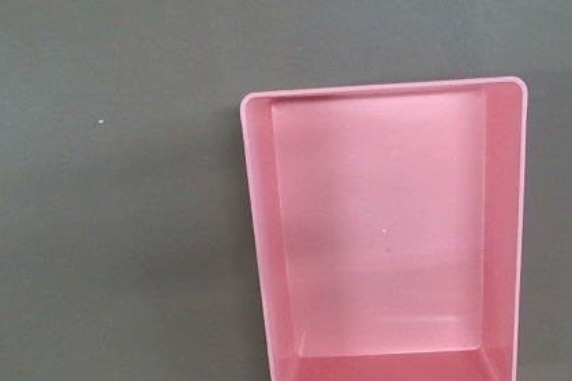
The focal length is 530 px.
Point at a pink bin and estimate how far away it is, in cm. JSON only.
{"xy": [388, 187], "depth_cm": 56.1}
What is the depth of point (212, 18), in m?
0.513
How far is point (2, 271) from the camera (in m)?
0.600
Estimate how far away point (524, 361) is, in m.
0.618
